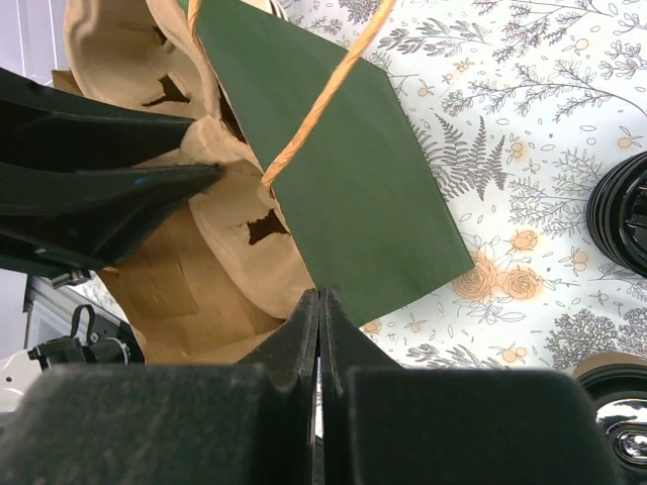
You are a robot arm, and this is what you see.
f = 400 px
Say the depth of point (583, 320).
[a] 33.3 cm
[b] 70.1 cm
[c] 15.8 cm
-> a
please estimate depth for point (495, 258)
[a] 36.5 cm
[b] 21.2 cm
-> a
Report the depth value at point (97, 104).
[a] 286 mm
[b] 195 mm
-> b
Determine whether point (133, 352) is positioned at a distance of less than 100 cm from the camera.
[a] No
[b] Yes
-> b
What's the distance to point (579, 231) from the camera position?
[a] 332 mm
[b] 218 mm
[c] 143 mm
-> a
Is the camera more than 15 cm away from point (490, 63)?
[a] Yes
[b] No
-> a
